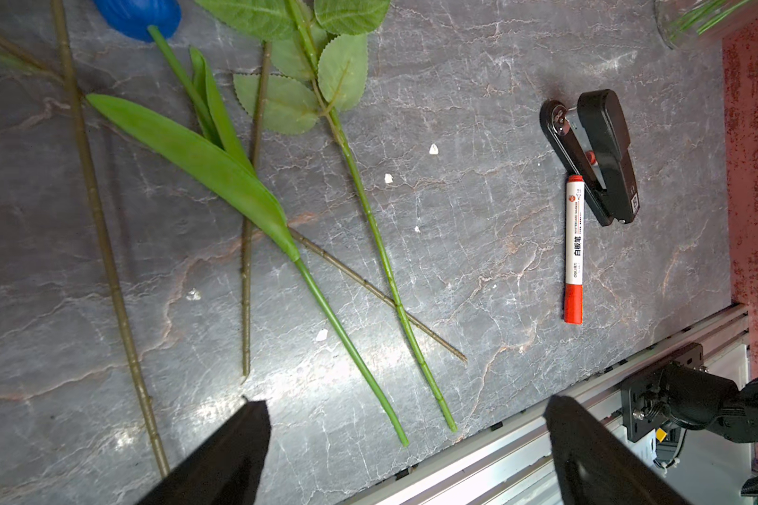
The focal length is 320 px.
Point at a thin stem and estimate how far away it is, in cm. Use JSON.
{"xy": [304, 270], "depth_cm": 20.8}
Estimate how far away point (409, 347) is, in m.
0.251
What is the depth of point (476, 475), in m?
0.279
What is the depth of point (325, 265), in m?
0.220
